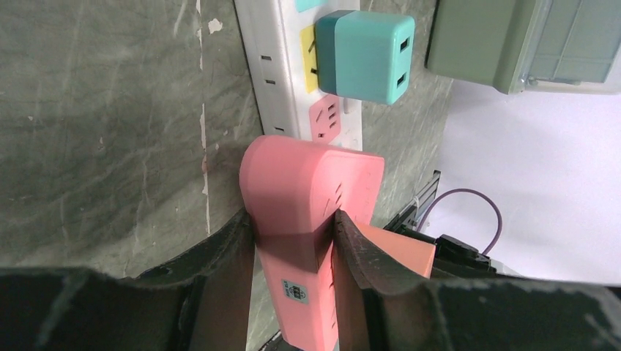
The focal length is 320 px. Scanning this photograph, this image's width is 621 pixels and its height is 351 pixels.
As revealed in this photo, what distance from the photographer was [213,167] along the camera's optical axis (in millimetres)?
175

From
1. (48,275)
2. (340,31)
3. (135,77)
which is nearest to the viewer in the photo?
(48,275)

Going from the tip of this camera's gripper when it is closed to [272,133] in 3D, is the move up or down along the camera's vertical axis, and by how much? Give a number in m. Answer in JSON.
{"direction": "up", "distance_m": 0.044}

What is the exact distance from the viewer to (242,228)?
113mm

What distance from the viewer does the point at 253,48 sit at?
6.48 inches

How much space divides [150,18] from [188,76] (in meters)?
0.028

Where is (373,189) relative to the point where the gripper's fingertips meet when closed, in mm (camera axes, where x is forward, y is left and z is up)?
(61, -49, 9)

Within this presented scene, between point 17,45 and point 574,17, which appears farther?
point 574,17

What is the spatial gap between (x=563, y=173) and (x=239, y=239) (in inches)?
28.44

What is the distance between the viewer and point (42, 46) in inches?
4.00

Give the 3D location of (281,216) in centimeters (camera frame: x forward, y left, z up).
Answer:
(12.1, 1.1, -1.5)

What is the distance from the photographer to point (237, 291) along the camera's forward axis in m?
0.099

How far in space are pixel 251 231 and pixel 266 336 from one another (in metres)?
0.200

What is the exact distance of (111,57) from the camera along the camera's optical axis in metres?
0.119

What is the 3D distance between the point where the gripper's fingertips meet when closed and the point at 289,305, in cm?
5.1

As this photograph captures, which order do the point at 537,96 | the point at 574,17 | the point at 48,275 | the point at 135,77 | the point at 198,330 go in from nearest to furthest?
1. the point at 48,275
2. the point at 198,330
3. the point at 135,77
4. the point at 574,17
5. the point at 537,96

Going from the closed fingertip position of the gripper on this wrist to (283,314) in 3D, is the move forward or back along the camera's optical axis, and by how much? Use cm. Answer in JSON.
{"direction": "forward", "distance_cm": 2.3}

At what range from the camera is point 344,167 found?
137 millimetres

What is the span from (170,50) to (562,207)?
0.754m

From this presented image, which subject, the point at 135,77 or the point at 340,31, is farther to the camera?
the point at 340,31

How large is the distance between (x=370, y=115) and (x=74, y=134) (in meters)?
0.264

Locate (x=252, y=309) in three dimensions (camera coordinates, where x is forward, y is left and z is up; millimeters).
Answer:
(249, 45, -105)

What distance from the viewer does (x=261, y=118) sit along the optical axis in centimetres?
19.3

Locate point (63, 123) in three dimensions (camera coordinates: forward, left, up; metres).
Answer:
(0.112, 0.088, 0.020)

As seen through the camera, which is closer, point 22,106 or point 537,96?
point 22,106

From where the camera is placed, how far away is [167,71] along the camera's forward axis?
0.138 metres
